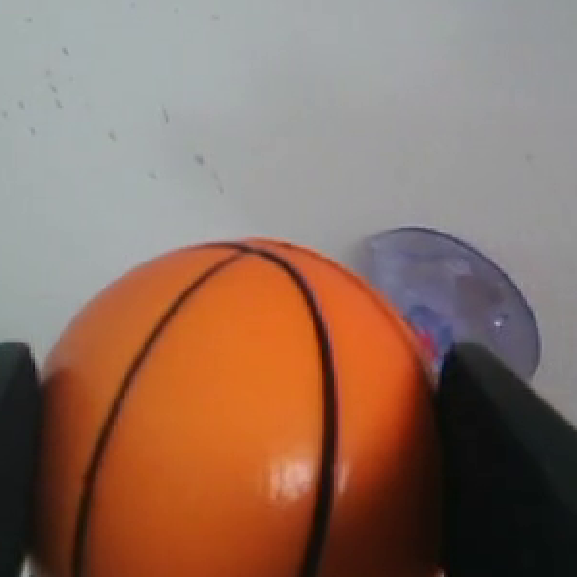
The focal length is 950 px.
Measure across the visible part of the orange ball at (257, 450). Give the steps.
Real size ≈ 4.5 cm
Edge pixels: (41, 450), (437, 450)
Apparent size = 437 - 41 = 396 px
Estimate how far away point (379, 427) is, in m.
0.102
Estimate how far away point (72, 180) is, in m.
0.273
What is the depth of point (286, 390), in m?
0.100
